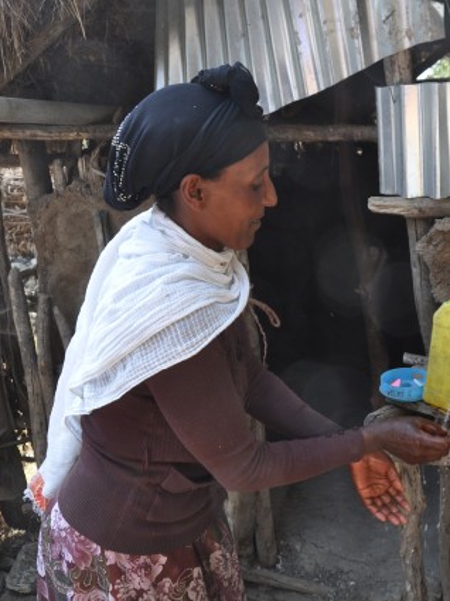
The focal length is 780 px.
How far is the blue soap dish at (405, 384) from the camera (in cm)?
254.3
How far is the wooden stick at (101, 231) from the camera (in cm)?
401.6
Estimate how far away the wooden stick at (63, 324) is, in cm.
422.5
